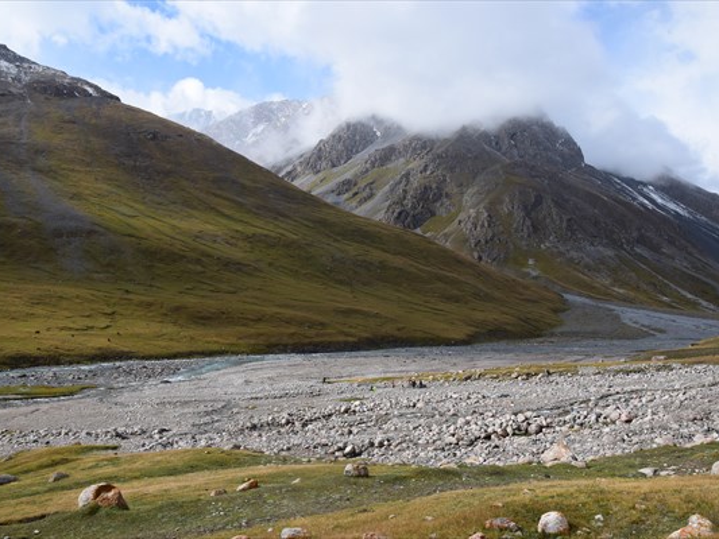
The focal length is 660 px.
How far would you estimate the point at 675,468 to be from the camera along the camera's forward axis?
30.1 meters

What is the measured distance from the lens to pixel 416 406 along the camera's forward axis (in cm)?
5923

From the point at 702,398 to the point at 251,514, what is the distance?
134 ft

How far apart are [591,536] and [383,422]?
33.9 m

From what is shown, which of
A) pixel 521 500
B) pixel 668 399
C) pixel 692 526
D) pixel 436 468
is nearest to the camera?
pixel 692 526

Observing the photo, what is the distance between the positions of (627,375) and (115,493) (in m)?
66.2

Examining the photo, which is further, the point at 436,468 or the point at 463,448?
the point at 463,448

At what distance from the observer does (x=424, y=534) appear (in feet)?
64.2

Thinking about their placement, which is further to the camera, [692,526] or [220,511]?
[220,511]

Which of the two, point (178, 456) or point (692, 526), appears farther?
point (178, 456)

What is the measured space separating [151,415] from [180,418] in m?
4.39

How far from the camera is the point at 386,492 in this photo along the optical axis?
90.2ft

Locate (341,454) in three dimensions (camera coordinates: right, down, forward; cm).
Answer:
(-110, 1172, 4143)

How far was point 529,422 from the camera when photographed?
45.9m

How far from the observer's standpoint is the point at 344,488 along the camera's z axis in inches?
1123

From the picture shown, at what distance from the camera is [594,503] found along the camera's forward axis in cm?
2177

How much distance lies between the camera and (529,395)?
62.8 m

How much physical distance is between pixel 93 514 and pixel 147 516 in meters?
2.36

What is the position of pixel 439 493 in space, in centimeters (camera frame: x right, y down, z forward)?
(313, 882, 2568)

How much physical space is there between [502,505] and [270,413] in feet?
145

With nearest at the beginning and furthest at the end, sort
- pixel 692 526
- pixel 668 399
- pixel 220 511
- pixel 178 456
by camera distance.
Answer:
1. pixel 692 526
2. pixel 220 511
3. pixel 178 456
4. pixel 668 399

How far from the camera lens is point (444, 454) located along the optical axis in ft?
128

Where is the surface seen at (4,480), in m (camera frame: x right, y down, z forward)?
(-20.65, 12.30, 38.55)
